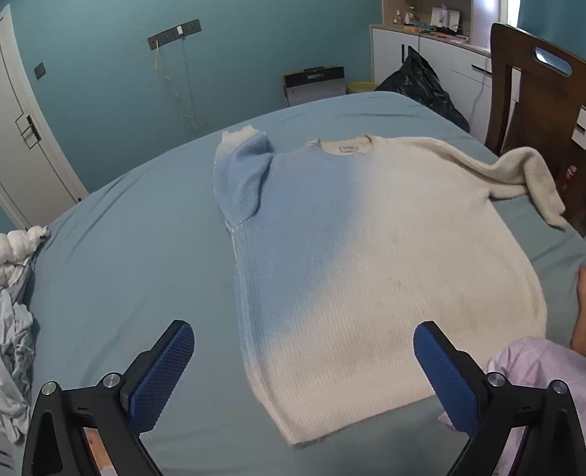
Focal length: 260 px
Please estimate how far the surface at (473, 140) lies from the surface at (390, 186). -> approximately 474 mm
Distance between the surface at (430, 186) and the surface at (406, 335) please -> approximately 347 mm
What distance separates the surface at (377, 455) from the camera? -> approximately 211 mm
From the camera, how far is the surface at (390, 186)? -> approximately 532 mm
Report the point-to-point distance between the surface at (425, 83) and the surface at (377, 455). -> approximately 1626 mm
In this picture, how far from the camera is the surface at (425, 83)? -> approximately 1181 mm
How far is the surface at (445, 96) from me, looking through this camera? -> approximately 1102 mm
